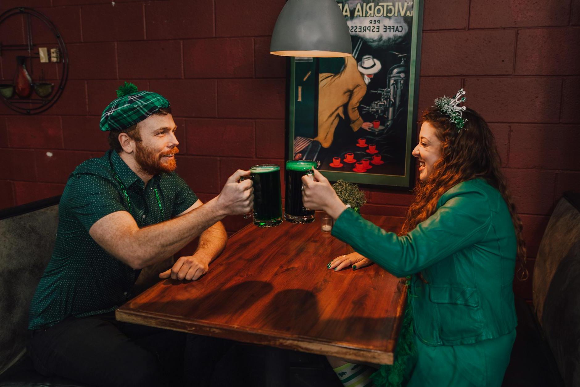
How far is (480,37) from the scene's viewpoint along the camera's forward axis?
2.33 meters

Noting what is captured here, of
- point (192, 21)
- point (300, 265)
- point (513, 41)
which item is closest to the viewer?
point (300, 265)

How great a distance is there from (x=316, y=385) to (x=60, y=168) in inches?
90.0

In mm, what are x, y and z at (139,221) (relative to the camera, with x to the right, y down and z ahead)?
(-620, 117, 1907)

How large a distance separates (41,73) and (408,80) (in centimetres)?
240

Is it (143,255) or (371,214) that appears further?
(371,214)

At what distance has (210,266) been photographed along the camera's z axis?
1.73 meters

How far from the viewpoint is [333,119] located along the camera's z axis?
2.61m

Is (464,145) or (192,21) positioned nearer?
(464,145)

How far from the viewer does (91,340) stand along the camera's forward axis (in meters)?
1.64

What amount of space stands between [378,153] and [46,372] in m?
1.85

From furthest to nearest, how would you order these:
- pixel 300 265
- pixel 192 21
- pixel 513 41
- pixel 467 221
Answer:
1. pixel 192 21
2. pixel 513 41
3. pixel 300 265
4. pixel 467 221

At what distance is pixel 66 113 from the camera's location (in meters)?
3.12

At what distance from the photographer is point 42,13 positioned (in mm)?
3021

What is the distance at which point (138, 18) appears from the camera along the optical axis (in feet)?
9.39

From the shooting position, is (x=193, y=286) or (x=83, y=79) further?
(x=83, y=79)

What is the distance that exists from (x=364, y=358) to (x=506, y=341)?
65cm

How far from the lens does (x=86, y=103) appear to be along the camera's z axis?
121 inches

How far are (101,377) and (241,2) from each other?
2073 millimetres

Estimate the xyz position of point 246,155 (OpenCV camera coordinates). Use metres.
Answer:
(-0.26, -0.23, 2.83)

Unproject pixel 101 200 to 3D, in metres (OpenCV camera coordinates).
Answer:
(-0.68, 0.03, 1.68)

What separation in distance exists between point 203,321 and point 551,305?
1.36 m

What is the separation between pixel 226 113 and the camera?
2.82 meters
